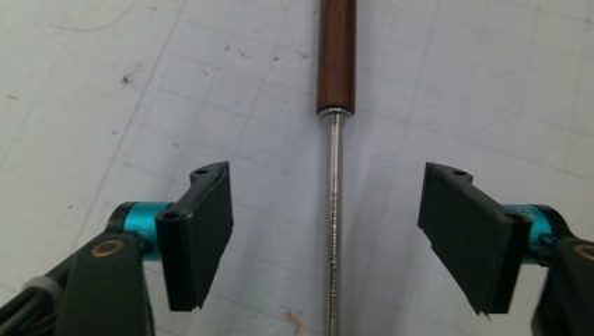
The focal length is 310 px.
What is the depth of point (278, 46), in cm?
15.1
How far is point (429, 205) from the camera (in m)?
0.094
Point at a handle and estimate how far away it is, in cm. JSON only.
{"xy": [339, 46], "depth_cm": 13.3}
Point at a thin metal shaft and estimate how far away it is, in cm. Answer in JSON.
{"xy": [335, 115], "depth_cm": 13.1}
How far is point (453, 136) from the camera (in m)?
0.139
